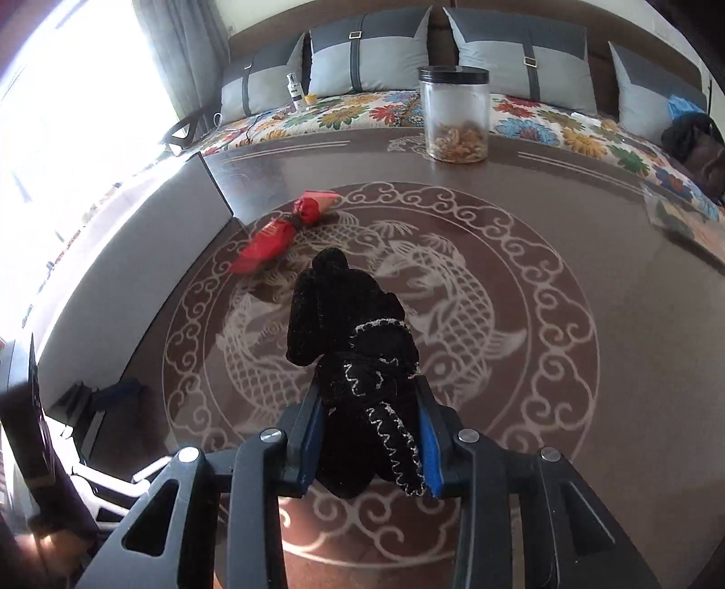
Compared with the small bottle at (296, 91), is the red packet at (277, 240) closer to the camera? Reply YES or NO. YES
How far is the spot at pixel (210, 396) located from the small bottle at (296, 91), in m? Roughly 1.079 meters in a straight line.
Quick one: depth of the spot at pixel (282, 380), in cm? 17.3 centimeters from the camera.
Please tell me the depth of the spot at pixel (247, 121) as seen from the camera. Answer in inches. Close to 39.5 inches.
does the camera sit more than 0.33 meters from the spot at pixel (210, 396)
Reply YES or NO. NO
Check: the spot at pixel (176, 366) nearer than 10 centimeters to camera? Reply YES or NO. NO
